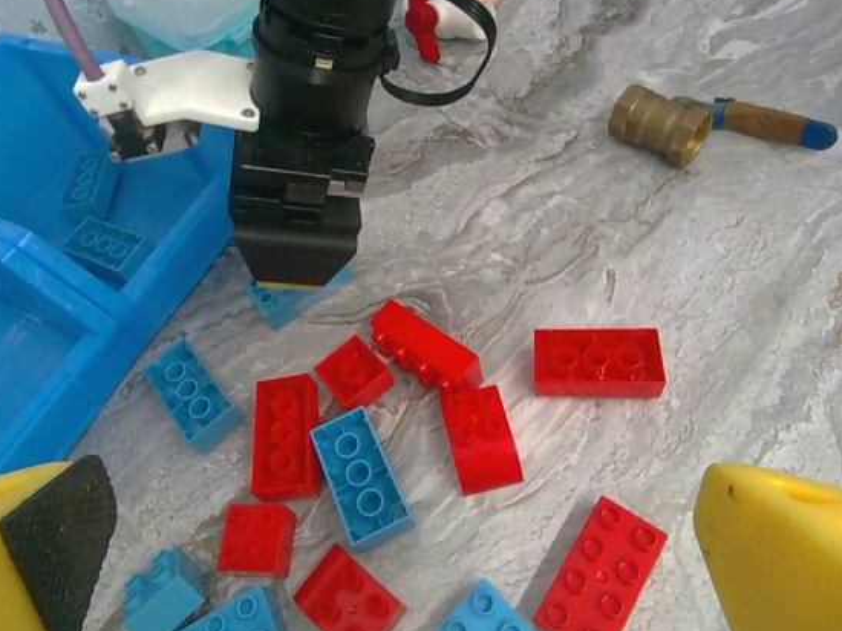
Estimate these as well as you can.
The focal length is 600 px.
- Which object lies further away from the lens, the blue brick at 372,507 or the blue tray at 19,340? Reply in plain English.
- Of the blue brick at 372,507 and the blue tray at 19,340, the camera is farther from the blue tray.
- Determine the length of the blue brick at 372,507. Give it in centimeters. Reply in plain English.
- Tip to tip, the blue brick at 372,507 measures about 6.6 centimeters.
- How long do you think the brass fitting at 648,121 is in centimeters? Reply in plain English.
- The longest side of the brass fitting at 648,121 is approximately 6.1 centimeters.
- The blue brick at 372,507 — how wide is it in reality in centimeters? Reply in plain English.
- A gripper closing on the blue brick at 372,507 needs an opening of about 3.2 centimeters.
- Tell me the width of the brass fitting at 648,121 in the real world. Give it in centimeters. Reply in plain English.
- The real width of the brass fitting at 648,121 is roughly 3.4 centimeters.
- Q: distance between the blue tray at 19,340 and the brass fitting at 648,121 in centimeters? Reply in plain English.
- In the real scene, the blue tray at 19,340 and the brass fitting at 648,121 are separated by 46.0 centimeters, point to point.
